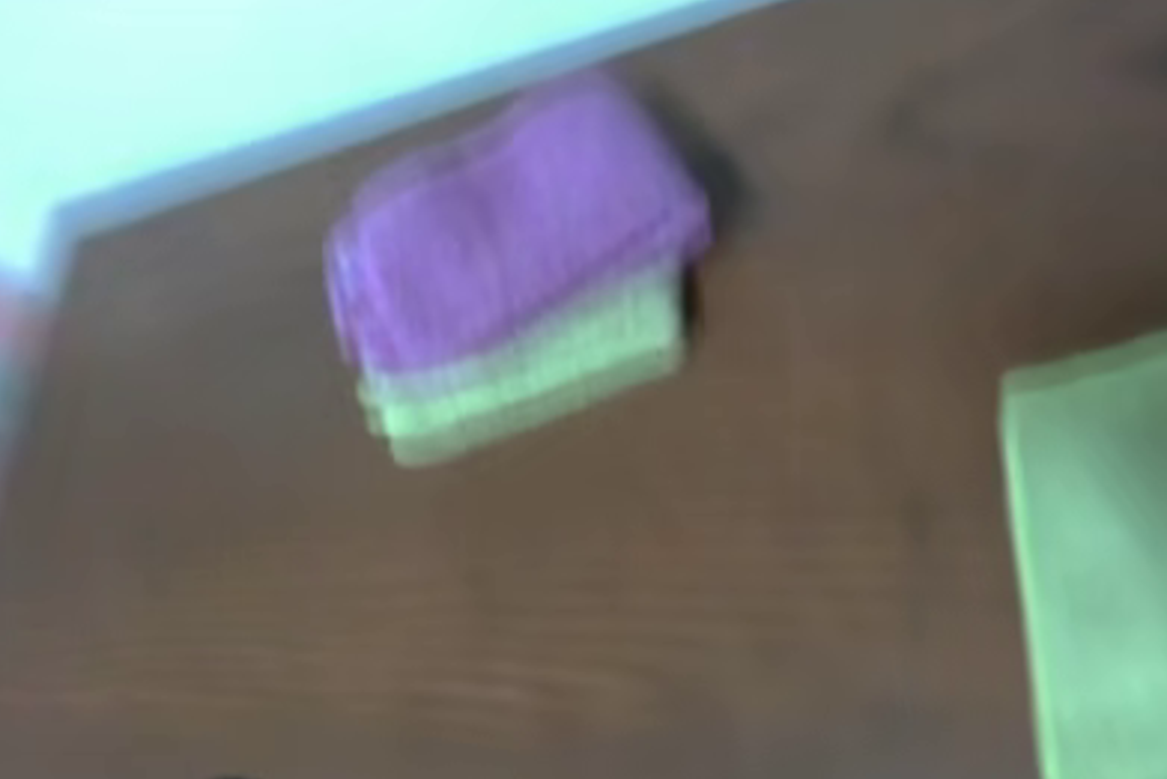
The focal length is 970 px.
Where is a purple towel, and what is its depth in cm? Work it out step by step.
Position in the image: (520, 213)
Opposite edges: (333, 300), (668, 149)
Apparent size = √((668 − 333)² + (300 − 149)²) = 367 px
Real size ≈ 15.6 cm
Distance from the camera = focal length × real size / apparent size = 970 × 15.6 / 367 = 41.2 cm
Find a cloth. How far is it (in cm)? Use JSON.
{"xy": [607, 344], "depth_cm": 42.8}
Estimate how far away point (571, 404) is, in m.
0.443
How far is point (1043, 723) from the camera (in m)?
0.321
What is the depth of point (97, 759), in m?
0.492
